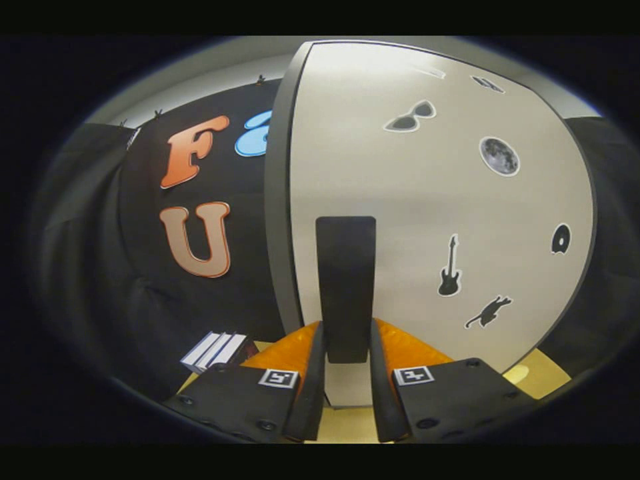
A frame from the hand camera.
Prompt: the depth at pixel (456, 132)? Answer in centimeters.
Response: 12.7 centimeters

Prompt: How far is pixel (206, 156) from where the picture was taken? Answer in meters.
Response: 0.652 meters

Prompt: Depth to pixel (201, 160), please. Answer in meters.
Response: 0.656 meters

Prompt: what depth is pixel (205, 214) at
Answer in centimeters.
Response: 68.4 centimeters

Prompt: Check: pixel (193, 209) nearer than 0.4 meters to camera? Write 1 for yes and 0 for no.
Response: 0

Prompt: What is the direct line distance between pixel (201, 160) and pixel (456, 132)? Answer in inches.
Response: 31.1 inches

